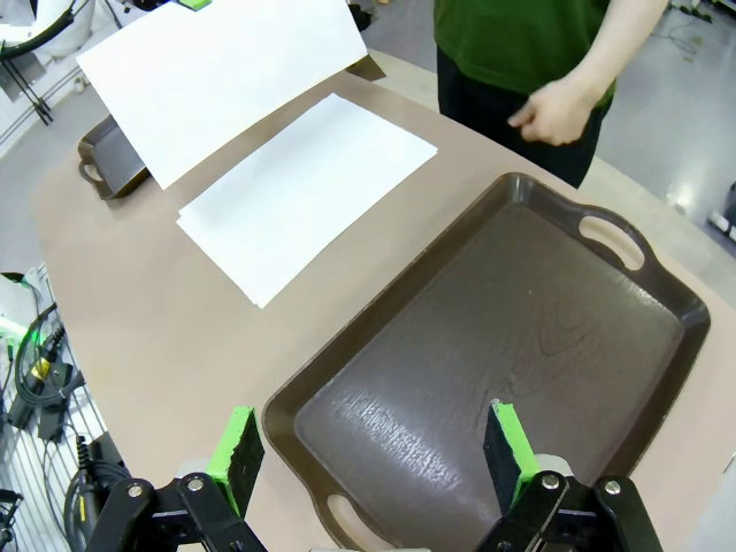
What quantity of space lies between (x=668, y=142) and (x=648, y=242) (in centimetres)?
173.8

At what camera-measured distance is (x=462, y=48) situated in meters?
0.59

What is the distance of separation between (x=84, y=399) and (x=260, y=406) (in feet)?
1.40

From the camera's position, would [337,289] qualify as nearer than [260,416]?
No

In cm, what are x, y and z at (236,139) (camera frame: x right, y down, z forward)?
(-20.8, -23.2, 59.4)

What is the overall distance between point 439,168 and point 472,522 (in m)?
0.40

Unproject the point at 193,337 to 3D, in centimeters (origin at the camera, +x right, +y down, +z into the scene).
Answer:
(-20.1, 5.5, 44.3)

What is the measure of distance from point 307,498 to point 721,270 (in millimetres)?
1689

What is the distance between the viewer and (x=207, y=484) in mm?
96

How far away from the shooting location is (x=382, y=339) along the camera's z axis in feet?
1.32

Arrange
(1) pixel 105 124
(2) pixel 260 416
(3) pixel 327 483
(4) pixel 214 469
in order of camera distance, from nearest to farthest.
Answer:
(4) pixel 214 469, (3) pixel 327 483, (2) pixel 260 416, (1) pixel 105 124

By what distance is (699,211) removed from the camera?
1.34 m

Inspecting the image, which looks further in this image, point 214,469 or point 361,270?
point 361,270

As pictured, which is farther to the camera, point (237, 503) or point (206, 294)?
point (206, 294)

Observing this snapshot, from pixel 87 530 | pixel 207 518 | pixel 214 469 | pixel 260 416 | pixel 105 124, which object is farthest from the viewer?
pixel 105 124

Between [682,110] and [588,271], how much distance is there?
209.8cm

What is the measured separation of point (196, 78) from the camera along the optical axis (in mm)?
393

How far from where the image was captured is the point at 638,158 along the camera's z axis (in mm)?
1505

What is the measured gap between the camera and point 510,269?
413 millimetres

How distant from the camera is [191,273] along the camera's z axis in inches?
19.15

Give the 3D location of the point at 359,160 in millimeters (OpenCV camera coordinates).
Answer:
(-14, -168, 526)

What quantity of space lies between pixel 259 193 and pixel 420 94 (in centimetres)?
163.9

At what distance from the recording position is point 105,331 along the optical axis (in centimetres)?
47.0
